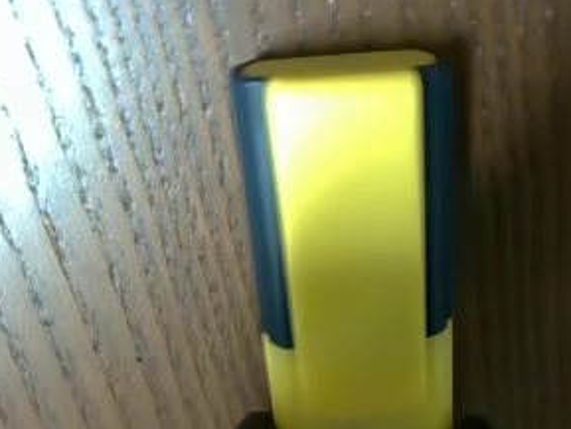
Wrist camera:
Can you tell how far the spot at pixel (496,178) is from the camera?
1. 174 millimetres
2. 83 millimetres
2.
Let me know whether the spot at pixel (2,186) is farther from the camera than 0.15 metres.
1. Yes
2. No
2.
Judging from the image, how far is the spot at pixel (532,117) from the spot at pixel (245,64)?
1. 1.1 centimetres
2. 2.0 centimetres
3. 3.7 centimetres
3.
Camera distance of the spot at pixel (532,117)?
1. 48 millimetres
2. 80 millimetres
2.
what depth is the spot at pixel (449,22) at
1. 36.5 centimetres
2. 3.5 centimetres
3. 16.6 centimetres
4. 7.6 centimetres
4.
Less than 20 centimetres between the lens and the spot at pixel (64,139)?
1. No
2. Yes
2.
